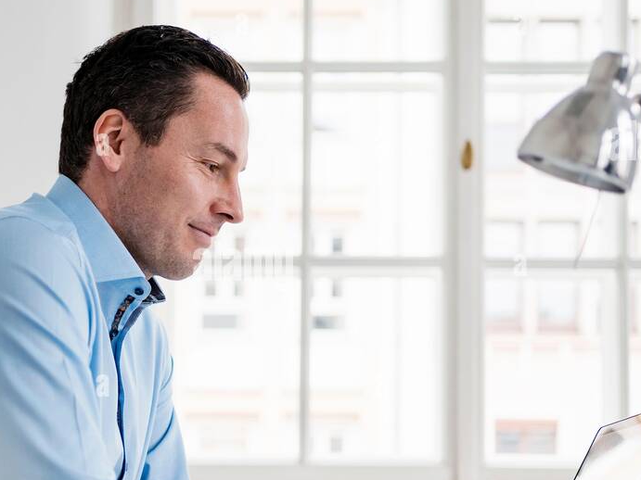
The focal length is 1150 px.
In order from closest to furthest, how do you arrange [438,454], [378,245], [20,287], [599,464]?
[20,287] < [599,464] < [438,454] < [378,245]

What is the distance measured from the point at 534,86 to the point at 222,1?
1419cm

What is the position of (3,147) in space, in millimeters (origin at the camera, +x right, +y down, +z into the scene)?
(-699, -204, 2505)

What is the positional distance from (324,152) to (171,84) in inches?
476

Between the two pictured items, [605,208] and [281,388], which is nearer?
[605,208]

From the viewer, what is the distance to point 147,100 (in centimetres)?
156

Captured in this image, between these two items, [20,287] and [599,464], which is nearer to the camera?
[20,287]

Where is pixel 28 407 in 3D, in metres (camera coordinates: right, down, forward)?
(-0.28, 0.16, 1.09)

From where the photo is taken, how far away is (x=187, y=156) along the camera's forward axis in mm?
1580

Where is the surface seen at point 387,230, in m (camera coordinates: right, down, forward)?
(0.77, -0.11, 13.47)

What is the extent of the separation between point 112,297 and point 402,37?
48.5ft

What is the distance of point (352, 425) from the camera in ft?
47.7

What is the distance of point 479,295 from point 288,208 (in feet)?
43.7

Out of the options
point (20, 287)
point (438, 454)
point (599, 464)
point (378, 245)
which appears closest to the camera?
point (20, 287)

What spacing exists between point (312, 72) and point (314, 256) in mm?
417

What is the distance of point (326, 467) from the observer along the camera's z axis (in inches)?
98.4

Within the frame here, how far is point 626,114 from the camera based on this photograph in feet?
3.77

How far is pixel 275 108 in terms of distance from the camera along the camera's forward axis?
318 cm

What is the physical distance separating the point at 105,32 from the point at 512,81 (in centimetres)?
93

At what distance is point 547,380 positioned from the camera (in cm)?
1562

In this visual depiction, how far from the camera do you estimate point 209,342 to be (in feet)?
48.0

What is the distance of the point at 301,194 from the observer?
262 centimetres
